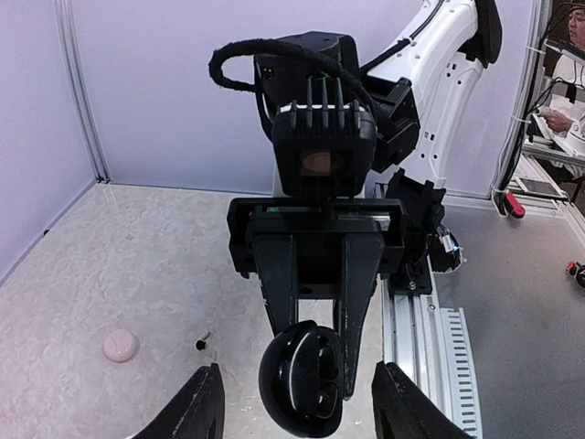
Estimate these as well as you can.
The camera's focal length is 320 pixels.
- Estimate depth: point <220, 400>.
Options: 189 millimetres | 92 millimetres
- 92 millimetres
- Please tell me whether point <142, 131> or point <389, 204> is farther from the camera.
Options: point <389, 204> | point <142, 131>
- point <142, 131>
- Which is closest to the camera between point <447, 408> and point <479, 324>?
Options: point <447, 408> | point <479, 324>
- point <447, 408>
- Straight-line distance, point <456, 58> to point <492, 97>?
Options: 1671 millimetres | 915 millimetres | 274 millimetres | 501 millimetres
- 274 millimetres
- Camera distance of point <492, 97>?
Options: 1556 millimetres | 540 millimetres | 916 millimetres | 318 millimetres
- 540 millimetres
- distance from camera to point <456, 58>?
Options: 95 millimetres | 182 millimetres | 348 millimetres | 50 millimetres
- 348 millimetres
